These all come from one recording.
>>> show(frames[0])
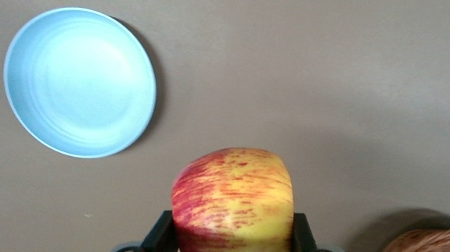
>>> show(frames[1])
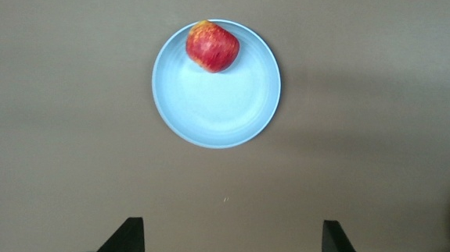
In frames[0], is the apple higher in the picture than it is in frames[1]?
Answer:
no
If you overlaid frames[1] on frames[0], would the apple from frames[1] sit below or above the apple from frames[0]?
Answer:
above
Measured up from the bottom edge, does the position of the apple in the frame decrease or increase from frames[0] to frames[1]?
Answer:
increase
